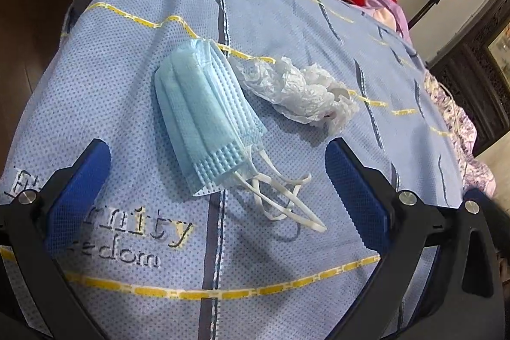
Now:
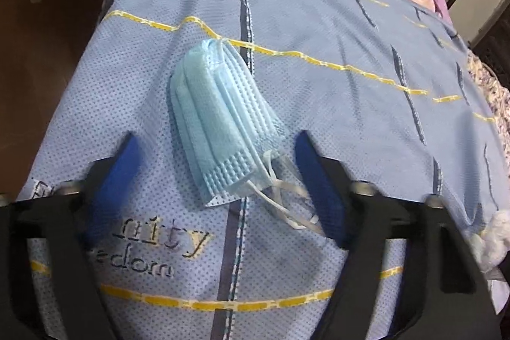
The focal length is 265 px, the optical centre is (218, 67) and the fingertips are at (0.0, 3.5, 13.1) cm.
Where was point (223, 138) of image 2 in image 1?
[215, 130]
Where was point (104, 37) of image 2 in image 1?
[88, 28]
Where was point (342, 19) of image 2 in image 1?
[310, 31]
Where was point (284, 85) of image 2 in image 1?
[258, 88]
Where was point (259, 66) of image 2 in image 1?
[235, 69]
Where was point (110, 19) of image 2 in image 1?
[95, 11]
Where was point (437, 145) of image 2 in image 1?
[395, 153]
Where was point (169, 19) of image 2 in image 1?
[152, 16]
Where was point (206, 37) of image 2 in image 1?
[188, 37]
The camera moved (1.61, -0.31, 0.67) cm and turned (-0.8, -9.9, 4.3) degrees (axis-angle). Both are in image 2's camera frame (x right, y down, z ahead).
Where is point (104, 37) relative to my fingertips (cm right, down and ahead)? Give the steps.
In image 1: (88, 28)
Lens distortion: too large to triangulate
Depth by eye ≈ 15.5 cm
Right of the camera ≈ -7.2 cm
Down from the camera ≈ -1.9 cm
Offset = (right, down, depth) - fingertips = (-7.2, -1.9, 15.5) - (0.0, 3.5, 13.1) = (-7.2, -5.4, 2.4) cm
If I closed now, would that point be between the fingertips? no
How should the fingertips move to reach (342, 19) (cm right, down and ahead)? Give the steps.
In image 1: (310, 31)
Lens distortion: too large to triangulate
Depth by eye ≈ 23.5 cm
Right of the camera ≈ 12.1 cm
Down from the camera ≈ -4.7 cm
Offset = (right, down, depth) - fingertips = (12.1, -4.7, 23.5) - (0.0, 3.5, 13.1) = (12.1, -8.2, 10.4) cm
If I closed now, would that point be between the fingertips? no
